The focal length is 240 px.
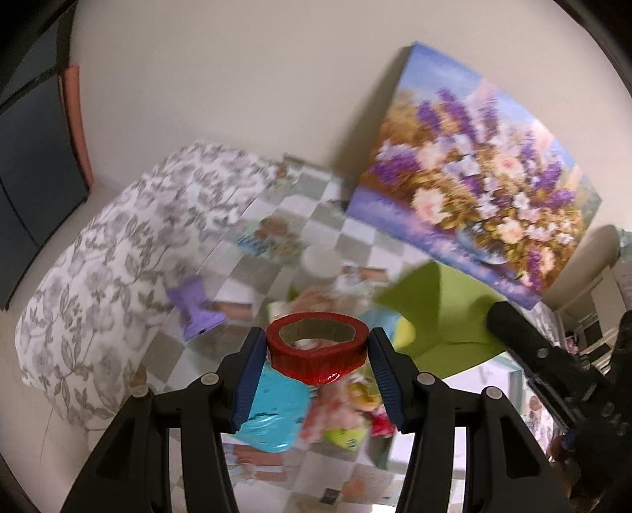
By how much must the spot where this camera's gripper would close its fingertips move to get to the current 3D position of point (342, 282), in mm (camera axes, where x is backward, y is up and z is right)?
(-265, 16, 46)

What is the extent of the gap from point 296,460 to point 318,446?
3.5 centimetres

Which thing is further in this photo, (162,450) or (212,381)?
(212,381)

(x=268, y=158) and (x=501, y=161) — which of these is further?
(x=268, y=158)

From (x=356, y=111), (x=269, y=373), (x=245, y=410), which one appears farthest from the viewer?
(x=356, y=111)

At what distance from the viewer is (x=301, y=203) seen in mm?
485

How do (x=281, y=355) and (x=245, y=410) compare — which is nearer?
(x=245, y=410)

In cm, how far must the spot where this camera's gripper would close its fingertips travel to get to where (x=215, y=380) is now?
6.6

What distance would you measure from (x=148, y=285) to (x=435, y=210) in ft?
1.747

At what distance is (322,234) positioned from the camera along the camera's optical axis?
0.447 meters

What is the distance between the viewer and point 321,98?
0.427m

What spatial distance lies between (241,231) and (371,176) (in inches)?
10.44

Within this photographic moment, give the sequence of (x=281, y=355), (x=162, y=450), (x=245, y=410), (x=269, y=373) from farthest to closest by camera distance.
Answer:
(x=269, y=373)
(x=281, y=355)
(x=245, y=410)
(x=162, y=450)

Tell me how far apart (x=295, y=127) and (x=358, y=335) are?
532 millimetres

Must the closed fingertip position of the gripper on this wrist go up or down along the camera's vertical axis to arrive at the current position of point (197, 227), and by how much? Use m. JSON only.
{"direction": "up", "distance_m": 0.112}

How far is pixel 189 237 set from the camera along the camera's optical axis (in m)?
0.379

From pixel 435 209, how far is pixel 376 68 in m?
0.314

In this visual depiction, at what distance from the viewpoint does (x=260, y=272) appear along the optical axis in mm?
373

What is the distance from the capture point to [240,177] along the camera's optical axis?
1.628ft

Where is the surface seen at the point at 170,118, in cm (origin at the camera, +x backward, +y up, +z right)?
(-54.2, 47.4, -45.1)

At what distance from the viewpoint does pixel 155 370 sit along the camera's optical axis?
249 mm

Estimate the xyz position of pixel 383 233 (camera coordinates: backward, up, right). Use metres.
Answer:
(-0.487, 0.079, 0.143)

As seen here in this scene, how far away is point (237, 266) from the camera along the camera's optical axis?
1.211ft

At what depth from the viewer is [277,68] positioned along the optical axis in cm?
39.1

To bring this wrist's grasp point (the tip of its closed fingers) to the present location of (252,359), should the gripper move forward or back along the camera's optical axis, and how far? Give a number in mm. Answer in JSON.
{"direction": "back", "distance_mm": 38}

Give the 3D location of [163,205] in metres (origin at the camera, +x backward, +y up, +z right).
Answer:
(-0.405, 0.132, -0.305)

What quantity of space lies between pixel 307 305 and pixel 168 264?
0.807 feet
